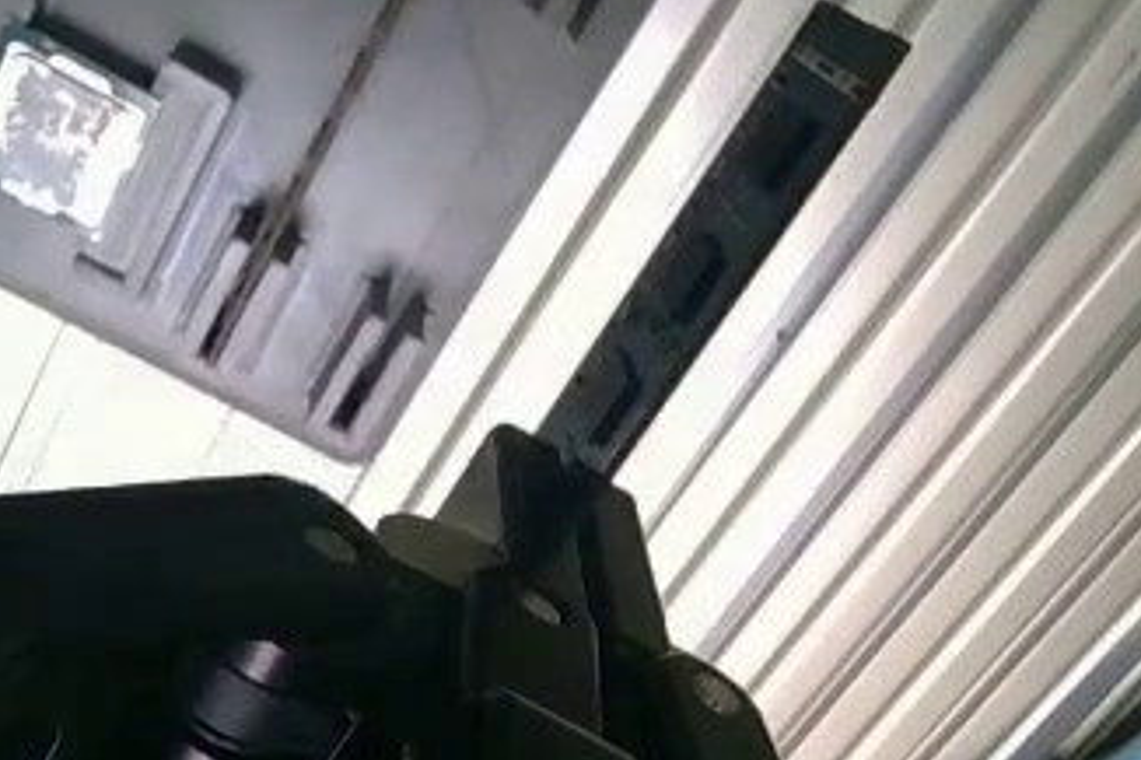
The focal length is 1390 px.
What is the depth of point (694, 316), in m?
0.14
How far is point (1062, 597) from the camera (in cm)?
40.2
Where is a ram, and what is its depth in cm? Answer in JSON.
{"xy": [726, 208], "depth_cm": 14.1}
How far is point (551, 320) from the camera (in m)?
0.36
